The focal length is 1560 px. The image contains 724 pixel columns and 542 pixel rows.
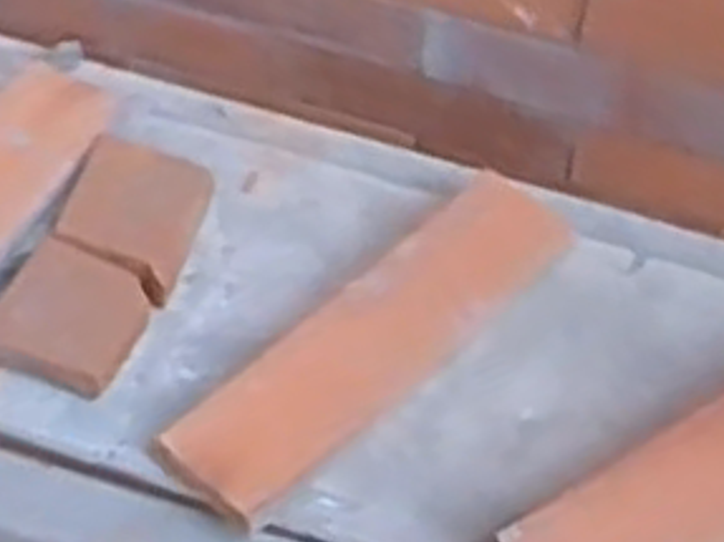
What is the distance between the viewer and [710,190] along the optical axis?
1.098 meters

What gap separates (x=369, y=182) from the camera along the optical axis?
79.9cm

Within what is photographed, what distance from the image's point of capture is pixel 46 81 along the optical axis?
80.6 cm

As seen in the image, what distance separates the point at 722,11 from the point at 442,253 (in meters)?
0.359

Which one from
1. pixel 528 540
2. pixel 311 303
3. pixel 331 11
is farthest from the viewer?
pixel 331 11

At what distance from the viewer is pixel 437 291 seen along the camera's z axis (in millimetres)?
737

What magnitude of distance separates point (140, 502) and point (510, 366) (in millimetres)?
184

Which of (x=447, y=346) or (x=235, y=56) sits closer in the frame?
(x=447, y=346)

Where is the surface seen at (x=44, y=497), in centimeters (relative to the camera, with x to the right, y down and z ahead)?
(-13.9, 9.9, 68.4)

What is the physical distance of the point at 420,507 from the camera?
68.6 centimetres

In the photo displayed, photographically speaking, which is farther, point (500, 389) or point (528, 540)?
point (500, 389)

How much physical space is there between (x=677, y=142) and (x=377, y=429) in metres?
0.468

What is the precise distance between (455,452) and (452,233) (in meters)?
0.110

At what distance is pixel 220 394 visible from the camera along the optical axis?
26.94 inches

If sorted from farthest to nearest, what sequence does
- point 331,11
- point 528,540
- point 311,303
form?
point 331,11 → point 311,303 → point 528,540

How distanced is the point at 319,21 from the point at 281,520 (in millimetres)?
526

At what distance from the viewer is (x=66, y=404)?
695 mm

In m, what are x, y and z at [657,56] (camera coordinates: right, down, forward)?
(0.199, -0.144, 1.041)

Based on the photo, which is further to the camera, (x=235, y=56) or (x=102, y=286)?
(x=235, y=56)

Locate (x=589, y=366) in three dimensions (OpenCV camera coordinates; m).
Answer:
(0.108, 0.045, 0.738)

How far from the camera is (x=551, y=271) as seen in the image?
76.4cm

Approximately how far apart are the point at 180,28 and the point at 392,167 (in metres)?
0.424

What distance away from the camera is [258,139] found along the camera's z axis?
82.2 centimetres
